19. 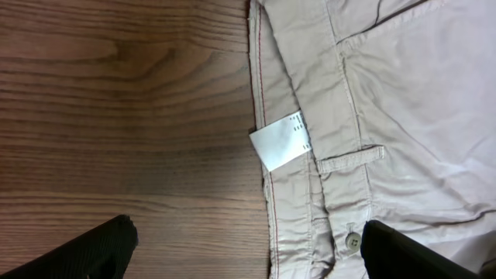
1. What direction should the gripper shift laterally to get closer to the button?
right
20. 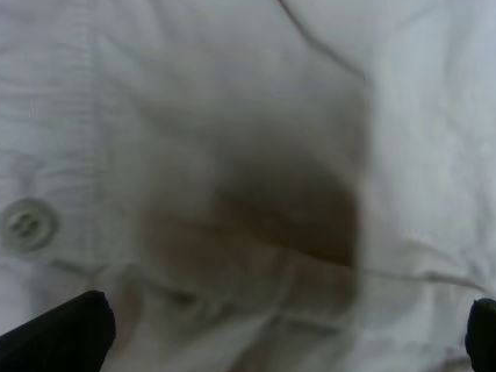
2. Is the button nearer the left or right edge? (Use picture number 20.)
left
